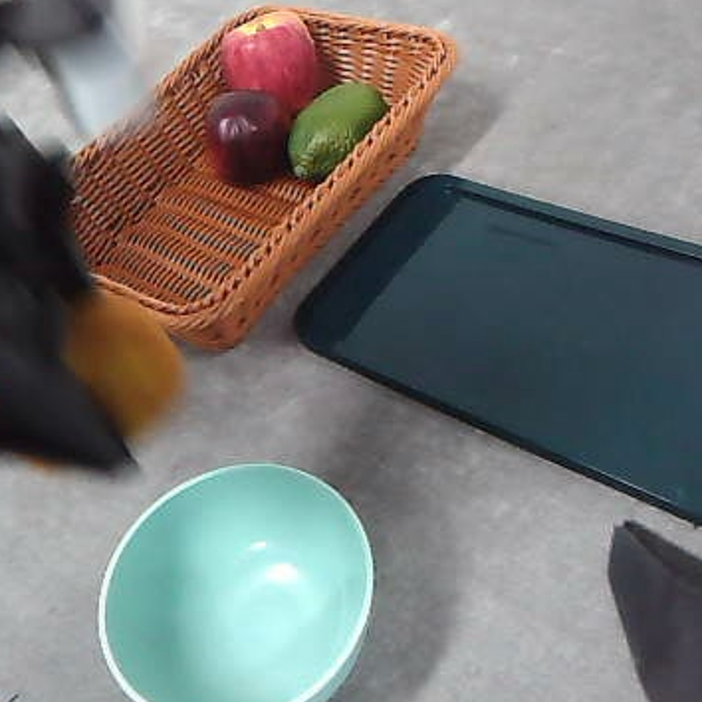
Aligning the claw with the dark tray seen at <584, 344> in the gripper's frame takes 0.163 m right and 0.105 m down.
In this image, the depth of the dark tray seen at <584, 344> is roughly 0.482 m.
